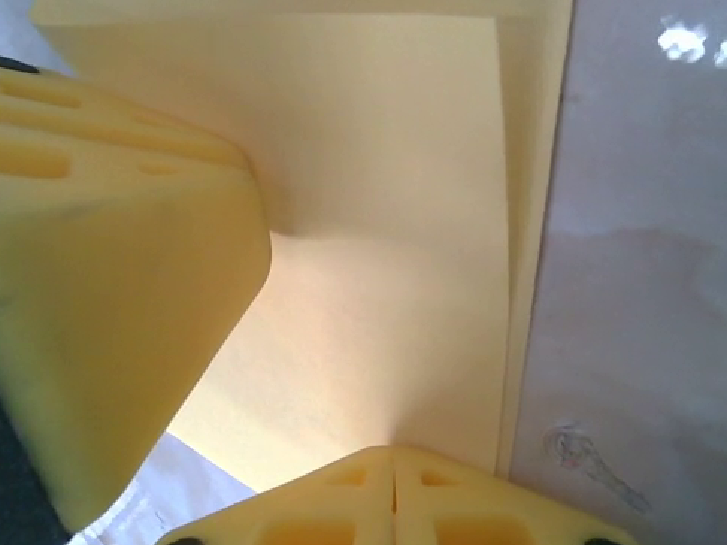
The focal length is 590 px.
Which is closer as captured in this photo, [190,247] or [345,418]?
[190,247]

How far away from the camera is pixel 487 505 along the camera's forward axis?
0.070 meters

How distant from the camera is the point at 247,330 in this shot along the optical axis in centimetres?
10.8

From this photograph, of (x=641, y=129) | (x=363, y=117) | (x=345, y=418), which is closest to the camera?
(x=641, y=129)

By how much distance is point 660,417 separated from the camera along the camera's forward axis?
6.2cm

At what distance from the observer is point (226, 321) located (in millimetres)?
77

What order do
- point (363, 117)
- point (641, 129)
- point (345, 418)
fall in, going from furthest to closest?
point (345, 418), point (363, 117), point (641, 129)

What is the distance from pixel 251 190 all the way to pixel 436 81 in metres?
0.031

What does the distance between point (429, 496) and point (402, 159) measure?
0.139 feet

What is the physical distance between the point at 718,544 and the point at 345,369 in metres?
0.054

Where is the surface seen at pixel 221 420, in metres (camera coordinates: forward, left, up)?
(0.123, 0.029, -0.030)

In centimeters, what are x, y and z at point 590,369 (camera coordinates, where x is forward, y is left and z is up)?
(6.6, -2.6, -1.1)

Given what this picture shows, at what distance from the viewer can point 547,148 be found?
6.2cm

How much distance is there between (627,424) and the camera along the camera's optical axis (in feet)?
0.214

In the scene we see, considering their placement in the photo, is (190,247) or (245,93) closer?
(190,247)

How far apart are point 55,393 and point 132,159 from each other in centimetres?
2.8

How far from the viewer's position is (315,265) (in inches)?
3.57

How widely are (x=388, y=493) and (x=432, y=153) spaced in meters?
0.043

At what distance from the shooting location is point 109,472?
2.38 inches

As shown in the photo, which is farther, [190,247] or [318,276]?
[318,276]

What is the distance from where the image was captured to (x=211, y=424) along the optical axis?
0.127 m

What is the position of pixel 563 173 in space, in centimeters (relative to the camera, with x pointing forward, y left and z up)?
(6.1, -2.1, 1.1)

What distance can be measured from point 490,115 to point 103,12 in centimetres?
8.0
